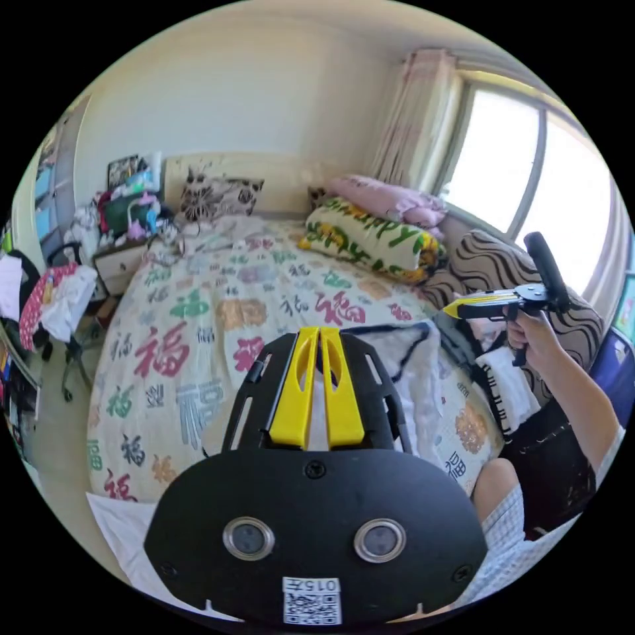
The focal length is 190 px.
### The spot at pixel 327,175 or the spot at pixel 294,252: which one is nearer the camera?
the spot at pixel 294,252

### The spot at pixel 470,227 or the spot at pixel 168,376: which one is nearer the camera?
the spot at pixel 168,376

### The spot at pixel 432,198 or the spot at pixel 364,297: which one is nearer the camera?
the spot at pixel 364,297

### If you measured straight from the spot at pixel 294,252 to the spot at pixel 168,376 with a ruler, what would you get? Give it in millimetres. No need to be exact.
about 1105 millimetres

